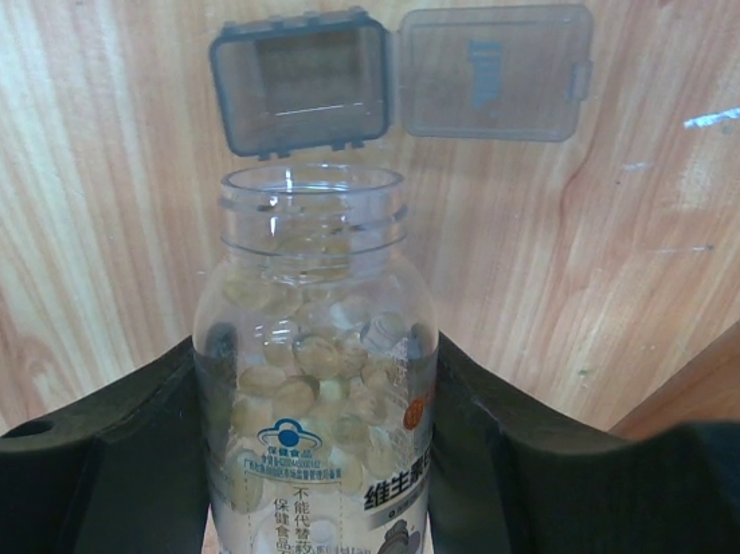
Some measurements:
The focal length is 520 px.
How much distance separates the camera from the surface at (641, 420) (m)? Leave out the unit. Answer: 0.236
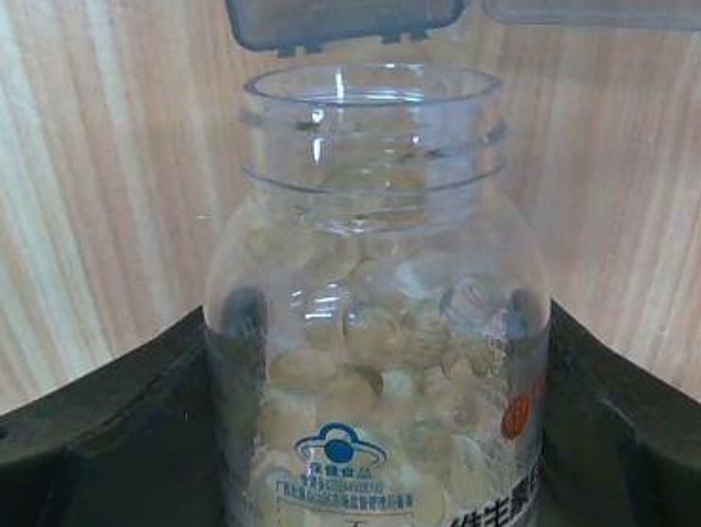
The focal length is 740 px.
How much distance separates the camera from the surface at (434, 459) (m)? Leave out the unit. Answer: 0.094
